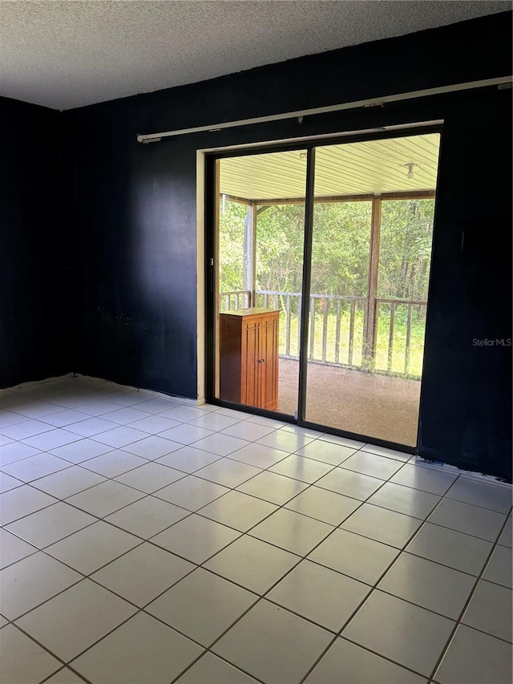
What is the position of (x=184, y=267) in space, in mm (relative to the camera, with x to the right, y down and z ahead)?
(-586, -608, 4004)

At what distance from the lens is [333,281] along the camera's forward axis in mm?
4207

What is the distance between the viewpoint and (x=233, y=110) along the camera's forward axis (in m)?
3.52

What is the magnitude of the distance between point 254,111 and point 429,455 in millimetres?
2570

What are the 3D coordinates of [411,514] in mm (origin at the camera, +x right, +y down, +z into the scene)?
(771, 856, 2438)

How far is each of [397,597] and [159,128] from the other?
12.0 feet

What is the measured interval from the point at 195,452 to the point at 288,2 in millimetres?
2544

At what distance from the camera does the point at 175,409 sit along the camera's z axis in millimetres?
4012

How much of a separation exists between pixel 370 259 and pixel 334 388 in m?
1.31

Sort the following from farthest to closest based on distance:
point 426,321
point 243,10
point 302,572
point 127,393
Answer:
point 127,393 → point 426,321 → point 243,10 → point 302,572

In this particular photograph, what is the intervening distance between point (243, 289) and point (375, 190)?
1534 mm

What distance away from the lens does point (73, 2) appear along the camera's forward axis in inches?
96.7

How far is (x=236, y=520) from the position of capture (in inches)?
92.0

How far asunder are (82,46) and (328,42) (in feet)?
4.93

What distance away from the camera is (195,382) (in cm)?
411

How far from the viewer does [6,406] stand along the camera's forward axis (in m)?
4.02

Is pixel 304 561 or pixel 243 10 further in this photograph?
pixel 243 10

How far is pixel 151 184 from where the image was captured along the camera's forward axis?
4109 mm

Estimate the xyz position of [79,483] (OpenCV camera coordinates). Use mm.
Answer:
(-965, 775, 2680)

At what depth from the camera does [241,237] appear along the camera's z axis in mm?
4285

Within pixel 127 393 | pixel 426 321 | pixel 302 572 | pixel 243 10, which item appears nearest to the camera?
pixel 302 572

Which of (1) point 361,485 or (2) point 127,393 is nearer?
(1) point 361,485
